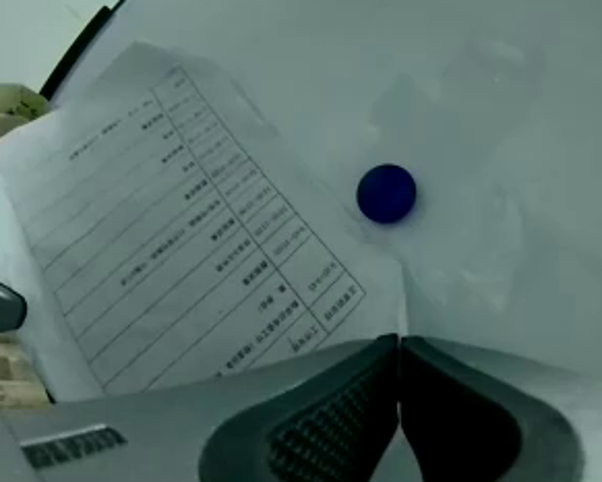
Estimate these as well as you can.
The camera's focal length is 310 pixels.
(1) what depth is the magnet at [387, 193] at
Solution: 153 mm.
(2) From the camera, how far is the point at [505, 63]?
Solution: 134 mm.
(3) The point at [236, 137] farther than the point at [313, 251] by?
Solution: 41 mm.
